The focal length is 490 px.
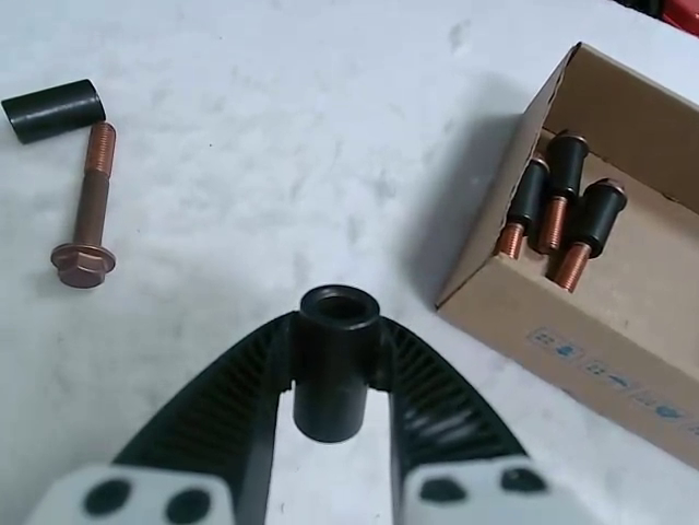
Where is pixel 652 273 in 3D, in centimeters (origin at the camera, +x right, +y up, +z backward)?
(15.1, -0.9, -24.3)

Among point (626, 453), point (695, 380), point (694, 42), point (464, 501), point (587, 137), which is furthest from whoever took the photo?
point (694, 42)

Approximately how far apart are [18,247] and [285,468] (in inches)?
5.43

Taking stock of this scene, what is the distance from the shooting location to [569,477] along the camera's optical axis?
0.619 ft

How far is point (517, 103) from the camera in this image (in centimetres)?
29.4

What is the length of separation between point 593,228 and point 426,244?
75mm

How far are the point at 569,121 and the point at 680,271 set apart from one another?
9.3 cm

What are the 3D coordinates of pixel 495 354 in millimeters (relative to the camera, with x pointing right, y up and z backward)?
(64, -42, -210)

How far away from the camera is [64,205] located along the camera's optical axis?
21.3cm

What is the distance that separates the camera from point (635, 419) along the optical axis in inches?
7.41

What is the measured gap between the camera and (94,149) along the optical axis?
20.6 centimetres

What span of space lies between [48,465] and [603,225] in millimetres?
239

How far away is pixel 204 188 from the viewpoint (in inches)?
8.93

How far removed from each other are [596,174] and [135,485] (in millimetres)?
262

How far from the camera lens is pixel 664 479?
7.69 inches

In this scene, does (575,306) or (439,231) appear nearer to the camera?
(575,306)

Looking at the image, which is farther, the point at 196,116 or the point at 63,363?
the point at 196,116

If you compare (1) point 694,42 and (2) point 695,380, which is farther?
(1) point 694,42

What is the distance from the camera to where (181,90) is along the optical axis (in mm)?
253

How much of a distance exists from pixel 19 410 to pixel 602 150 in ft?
0.93

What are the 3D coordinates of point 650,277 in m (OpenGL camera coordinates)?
(0.149, -0.011, -0.242)

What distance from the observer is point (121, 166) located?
0.736ft

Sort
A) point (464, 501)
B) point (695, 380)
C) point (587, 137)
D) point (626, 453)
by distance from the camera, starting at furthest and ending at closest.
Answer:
point (587, 137)
point (626, 453)
point (695, 380)
point (464, 501)
